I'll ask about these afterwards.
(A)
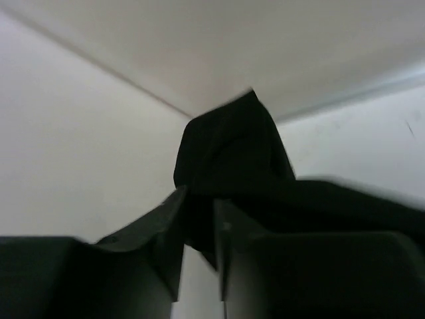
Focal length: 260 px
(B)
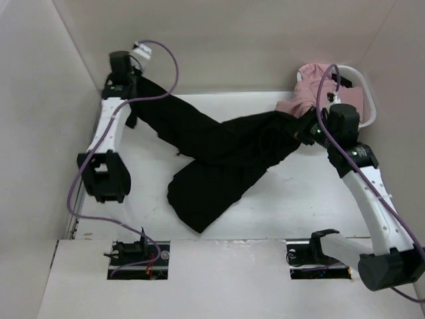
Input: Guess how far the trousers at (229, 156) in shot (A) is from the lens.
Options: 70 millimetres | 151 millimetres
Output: 151 millimetres
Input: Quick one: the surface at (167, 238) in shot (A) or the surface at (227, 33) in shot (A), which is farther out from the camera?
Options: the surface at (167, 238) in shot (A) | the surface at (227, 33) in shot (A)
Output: the surface at (227, 33) in shot (A)
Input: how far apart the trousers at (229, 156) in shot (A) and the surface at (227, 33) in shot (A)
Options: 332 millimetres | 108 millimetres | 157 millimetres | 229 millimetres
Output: 229 millimetres
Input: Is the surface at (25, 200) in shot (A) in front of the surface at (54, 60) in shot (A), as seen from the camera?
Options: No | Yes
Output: Yes
